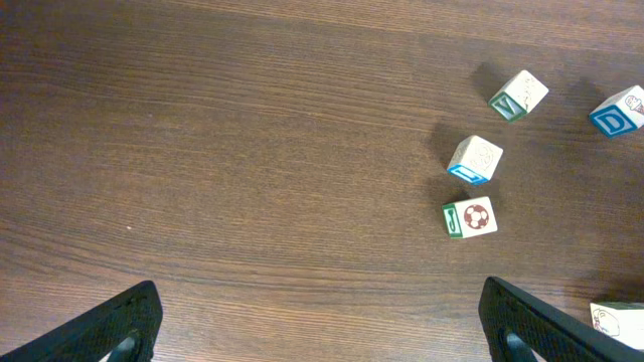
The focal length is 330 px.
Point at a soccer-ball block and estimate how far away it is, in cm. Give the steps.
Position in the image: (470, 220)
Edges: (446, 223), (492, 213)
Size in pixels = sqrt((492 - 446)**2 + (223 - 213)**2) = 47 px
Real size ~ 3.9 cm
Distance from the camera = focal length * real size / size in pixels = 330 * 3.9 / 47 = 27.4 cm
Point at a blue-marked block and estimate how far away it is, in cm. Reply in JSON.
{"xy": [609, 119], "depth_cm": 30.6}
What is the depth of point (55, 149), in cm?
30.9
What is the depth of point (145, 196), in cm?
30.3
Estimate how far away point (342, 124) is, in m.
0.318
